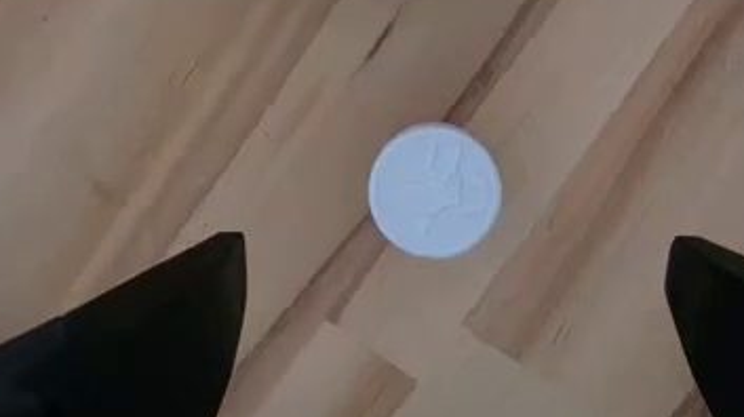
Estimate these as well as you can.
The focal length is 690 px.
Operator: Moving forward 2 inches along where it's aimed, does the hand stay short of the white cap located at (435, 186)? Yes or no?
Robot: yes
